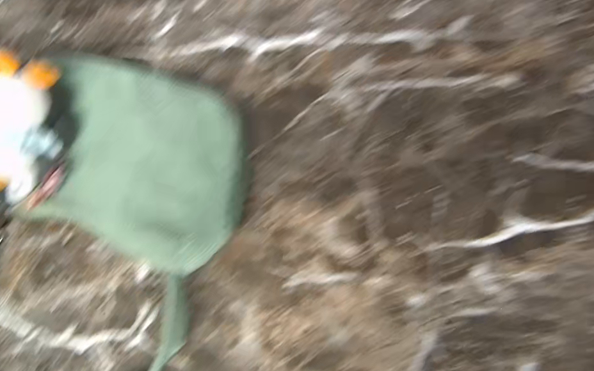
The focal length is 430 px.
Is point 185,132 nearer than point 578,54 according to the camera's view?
Yes

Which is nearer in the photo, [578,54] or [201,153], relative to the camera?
[201,153]

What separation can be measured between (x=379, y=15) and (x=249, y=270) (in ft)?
0.744

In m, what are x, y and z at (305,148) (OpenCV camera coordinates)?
(0.003, -0.027, 0.351)

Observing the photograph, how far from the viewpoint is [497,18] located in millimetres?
379

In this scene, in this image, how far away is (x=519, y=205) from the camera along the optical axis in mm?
329

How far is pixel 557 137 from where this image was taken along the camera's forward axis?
344 millimetres

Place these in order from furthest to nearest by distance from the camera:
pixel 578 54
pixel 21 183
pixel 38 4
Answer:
pixel 38 4 → pixel 578 54 → pixel 21 183

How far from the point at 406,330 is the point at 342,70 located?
19.1 cm

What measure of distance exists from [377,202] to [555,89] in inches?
5.62

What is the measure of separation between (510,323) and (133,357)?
25.1cm

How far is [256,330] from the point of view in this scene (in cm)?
30.7

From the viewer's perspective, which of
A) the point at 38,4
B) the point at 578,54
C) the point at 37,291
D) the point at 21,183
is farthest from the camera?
the point at 38,4

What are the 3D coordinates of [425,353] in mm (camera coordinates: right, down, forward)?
(76, 99, 300)

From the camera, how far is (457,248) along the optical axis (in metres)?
0.321

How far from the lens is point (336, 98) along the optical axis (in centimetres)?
36.4

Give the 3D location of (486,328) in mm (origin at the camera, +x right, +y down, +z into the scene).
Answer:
(112, 83, 304)

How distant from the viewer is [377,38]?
0.381 m

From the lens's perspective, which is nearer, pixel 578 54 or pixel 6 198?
pixel 6 198

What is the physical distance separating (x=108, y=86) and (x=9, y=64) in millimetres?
83

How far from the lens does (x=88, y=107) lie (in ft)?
1.165

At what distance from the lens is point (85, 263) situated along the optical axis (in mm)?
328

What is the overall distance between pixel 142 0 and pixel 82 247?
239 millimetres
